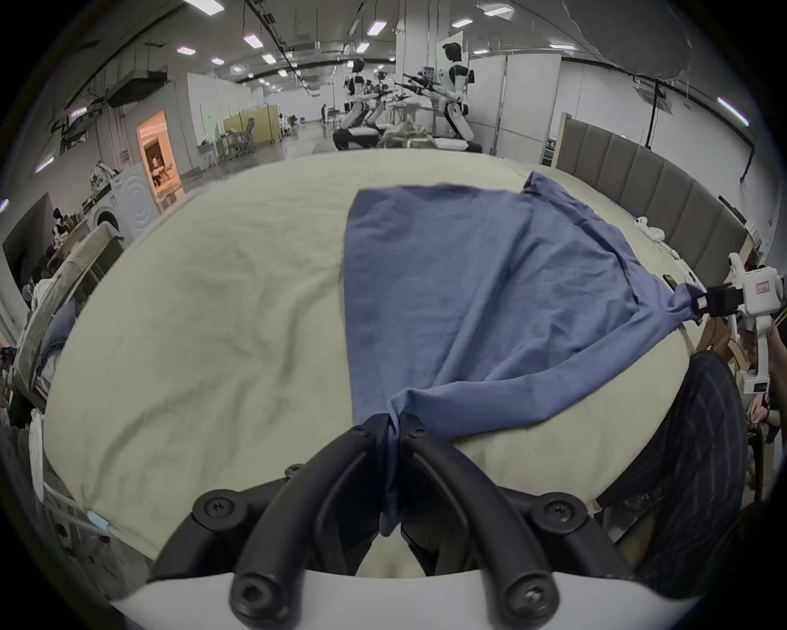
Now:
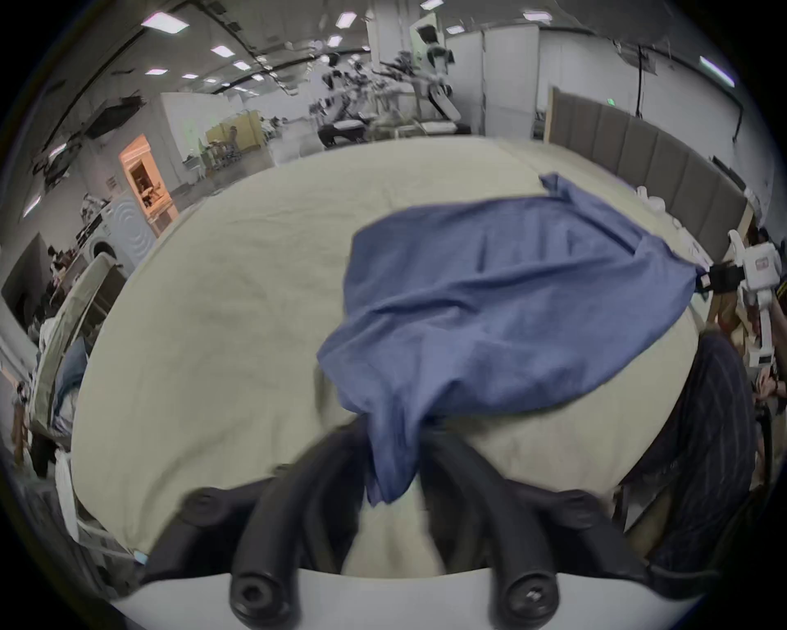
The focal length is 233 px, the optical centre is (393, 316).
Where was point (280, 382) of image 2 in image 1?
[255, 349]
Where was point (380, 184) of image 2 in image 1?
[384, 184]
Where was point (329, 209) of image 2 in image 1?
[331, 200]
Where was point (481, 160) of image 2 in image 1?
[486, 174]
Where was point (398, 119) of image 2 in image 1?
[412, 130]
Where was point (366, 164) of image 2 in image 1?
[373, 165]
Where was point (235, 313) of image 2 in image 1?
[224, 283]
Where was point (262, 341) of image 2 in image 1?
[245, 310]
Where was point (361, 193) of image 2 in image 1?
hidden
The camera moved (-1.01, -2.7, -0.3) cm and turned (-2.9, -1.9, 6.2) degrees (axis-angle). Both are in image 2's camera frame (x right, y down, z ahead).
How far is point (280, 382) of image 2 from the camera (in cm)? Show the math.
Same point in image 1: (255, 349)
Lens distortion: too large to triangulate
Estimated depth ≈ 19.0 cm
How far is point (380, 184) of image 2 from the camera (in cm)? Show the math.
Same point in image 1: (384, 184)
Lens distortion: too large to triangulate
Estimated depth ≈ 44.5 cm
